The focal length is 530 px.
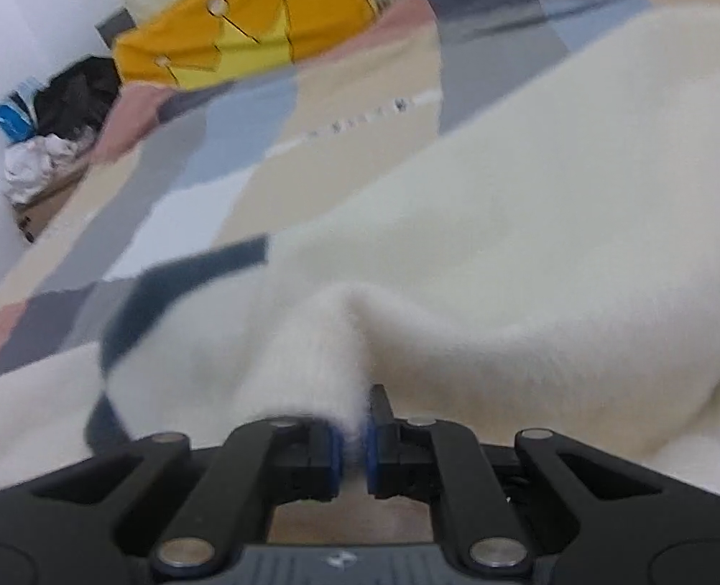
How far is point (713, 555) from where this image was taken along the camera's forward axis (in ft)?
0.164

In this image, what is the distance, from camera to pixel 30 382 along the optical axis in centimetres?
41.1

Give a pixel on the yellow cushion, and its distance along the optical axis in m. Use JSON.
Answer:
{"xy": [257, 14], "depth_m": 0.986}

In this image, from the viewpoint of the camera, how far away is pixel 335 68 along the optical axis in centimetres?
80.1

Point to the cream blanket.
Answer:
(588, 230)

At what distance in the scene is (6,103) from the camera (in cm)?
128.5

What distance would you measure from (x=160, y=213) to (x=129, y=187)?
0.701 ft

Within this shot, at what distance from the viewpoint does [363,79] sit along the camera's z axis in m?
0.749

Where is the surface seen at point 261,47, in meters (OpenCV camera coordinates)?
(-0.199, -0.496, 0.987)

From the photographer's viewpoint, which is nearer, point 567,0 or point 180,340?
point 180,340

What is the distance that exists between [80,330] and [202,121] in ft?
1.574

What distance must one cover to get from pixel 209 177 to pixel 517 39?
1.508 ft

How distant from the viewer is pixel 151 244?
1.995 feet

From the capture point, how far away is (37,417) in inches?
15.19

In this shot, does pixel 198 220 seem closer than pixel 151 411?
No

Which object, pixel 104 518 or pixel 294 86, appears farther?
pixel 294 86

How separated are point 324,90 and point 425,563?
805 mm

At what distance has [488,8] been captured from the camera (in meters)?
0.718

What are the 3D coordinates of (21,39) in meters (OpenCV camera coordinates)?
(-1.105, -0.816, 1.343)
